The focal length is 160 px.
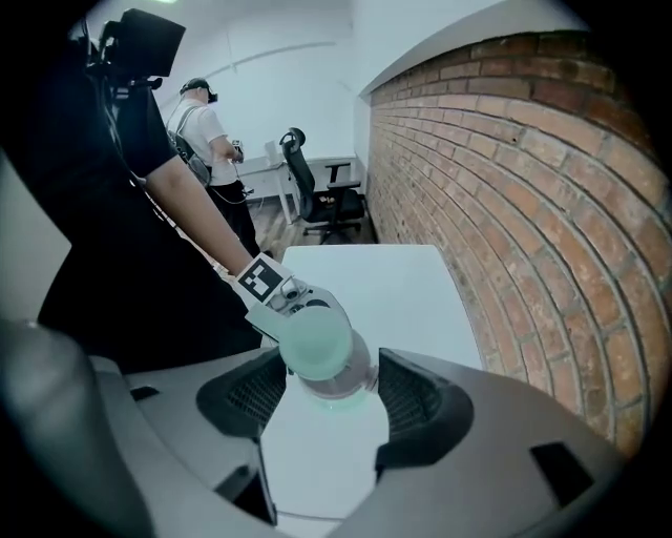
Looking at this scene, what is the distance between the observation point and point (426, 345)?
13.92 inches

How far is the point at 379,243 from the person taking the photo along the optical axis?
1.463 metres

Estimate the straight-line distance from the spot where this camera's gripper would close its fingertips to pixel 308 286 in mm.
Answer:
170

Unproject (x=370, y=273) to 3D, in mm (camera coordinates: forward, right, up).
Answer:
(504, 122, -2)

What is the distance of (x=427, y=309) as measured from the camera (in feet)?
1.350

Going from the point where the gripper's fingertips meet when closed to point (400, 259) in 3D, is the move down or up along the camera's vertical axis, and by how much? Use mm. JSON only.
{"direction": "up", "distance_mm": 103}

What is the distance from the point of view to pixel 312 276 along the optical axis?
51.1 cm

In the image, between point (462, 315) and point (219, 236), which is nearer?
point (219, 236)

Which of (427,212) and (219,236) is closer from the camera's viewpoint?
(219,236)

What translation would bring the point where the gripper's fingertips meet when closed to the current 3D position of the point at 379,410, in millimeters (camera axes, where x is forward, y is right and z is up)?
(169, 110, -248)

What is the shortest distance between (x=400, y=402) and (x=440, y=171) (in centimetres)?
71.0

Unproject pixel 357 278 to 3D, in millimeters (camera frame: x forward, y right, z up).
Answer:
(495, 79, -19)

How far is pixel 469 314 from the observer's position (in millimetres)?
371

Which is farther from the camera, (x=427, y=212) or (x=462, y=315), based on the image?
(x=427, y=212)

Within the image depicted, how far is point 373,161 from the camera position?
1524 mm

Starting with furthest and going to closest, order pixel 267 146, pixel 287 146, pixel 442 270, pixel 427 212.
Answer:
pixel 267 146 > pixel 287 146 > pixel 427 212 > pixel 442 270

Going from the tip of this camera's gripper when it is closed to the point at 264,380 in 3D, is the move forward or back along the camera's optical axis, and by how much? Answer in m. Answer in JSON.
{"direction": "back", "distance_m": 0.038}

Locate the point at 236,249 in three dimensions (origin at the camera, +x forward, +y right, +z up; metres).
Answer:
(0.285, -0.190, 0.047)

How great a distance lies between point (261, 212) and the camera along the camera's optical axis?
7.381 ft

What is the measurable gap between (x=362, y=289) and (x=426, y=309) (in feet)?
0.650

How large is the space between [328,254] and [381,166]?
121.0 cm

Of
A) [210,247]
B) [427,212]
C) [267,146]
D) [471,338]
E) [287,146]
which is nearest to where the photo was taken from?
[210,247]

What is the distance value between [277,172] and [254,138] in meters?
0.848

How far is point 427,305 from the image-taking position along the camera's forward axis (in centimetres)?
41.9

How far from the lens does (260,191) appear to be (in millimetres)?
2325

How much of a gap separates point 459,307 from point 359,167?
7.066 feet

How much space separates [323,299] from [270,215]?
2.279 meters
